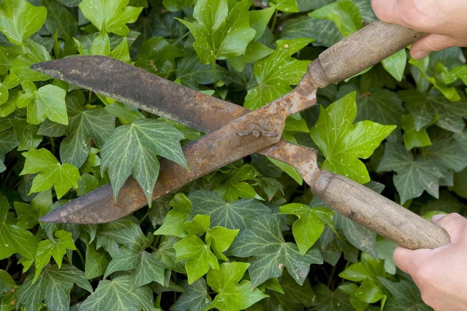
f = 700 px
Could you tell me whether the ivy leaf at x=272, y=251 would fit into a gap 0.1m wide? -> Yes.
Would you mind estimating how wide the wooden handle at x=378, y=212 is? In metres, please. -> Roughly 0.034m.
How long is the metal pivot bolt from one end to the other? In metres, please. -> Roughly 0.042m.
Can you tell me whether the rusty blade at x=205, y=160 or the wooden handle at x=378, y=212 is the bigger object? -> The rusty blade.
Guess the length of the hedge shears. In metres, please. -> Roughly 0.445m.
